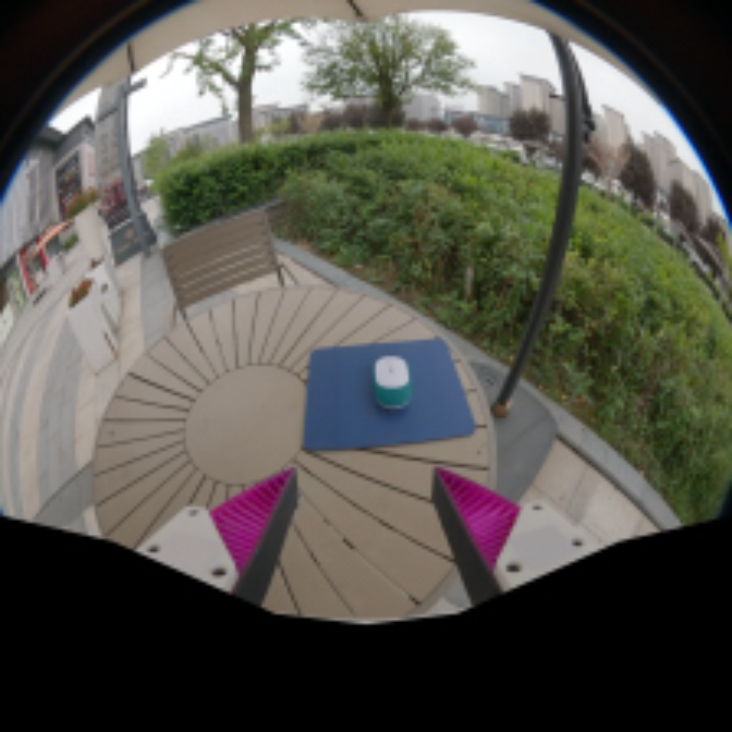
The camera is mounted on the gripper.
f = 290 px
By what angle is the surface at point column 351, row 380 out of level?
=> ~1°.
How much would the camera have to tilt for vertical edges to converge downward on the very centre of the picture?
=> ~43°.
